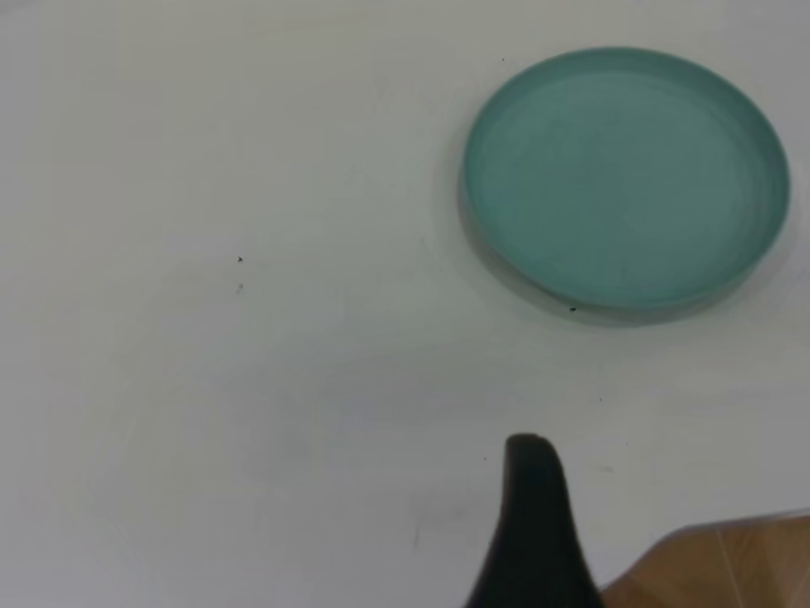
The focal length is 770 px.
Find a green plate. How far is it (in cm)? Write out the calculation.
Position in the image: (628, 183)
Edge pixels: (466, 151), (786, 205)
Apparent span = sqrt((786 - 466)**2 + (205 - 151)**2) = 325 px
Physical span ~ 20.2 cm
Distance from the camera = focal length * physical span / apparent span = 770 * 20.2 / 325 = 47.9 cm
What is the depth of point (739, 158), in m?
0.51
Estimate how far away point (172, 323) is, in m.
0.48
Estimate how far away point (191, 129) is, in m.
0.55
